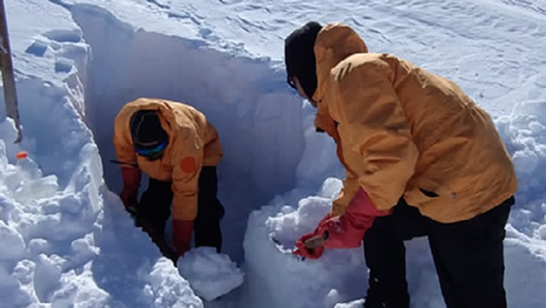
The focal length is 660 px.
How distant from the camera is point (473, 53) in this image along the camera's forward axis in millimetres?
5074

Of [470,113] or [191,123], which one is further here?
[191,123]

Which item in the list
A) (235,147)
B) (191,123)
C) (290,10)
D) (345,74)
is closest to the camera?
(345,74)

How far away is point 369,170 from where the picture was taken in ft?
7.29

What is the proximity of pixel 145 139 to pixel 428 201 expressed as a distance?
1562 millimetres

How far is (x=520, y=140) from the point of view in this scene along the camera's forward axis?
12.7 ft

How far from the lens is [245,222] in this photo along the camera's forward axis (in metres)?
4.67

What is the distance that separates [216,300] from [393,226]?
55.3 inches

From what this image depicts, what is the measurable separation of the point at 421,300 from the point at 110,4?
3.14 m

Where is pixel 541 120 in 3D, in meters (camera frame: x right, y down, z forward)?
(1.69, -0.21, 4.12)

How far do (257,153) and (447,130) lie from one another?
245 cm

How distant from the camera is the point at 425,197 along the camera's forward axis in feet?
7.59

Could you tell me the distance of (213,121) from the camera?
4.64 metres

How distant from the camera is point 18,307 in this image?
246 centimetres

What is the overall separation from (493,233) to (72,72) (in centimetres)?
240

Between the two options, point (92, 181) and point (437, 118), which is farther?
point (92, 181)

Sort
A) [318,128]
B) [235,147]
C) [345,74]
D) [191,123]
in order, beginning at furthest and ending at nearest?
[235,147] > [191,123] > [318,128] > [345,74]

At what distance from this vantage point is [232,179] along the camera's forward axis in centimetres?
483

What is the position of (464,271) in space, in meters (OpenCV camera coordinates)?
(0.71, 0.44, 2.44)

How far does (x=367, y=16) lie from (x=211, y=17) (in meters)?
1.40

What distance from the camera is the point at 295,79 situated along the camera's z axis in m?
2.53

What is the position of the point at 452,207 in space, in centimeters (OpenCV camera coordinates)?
(63, 19, 230)

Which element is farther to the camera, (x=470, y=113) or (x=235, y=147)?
(x=235, y=147)
